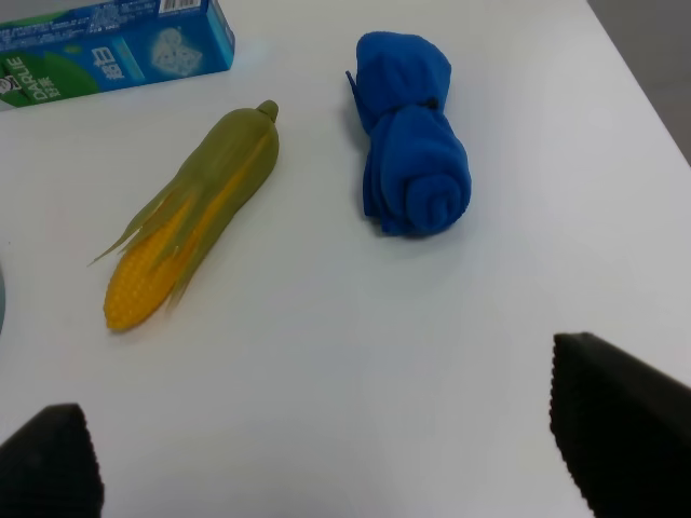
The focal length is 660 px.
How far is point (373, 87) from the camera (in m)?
0.435
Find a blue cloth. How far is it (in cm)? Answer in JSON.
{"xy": [416, 186], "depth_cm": 38.9}
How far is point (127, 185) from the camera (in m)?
0.485
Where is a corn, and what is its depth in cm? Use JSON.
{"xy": [180, 223], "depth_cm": 40.1}
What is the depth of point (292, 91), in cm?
52.7
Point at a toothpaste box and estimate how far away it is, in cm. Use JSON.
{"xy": [116, 43], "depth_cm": 49.8}
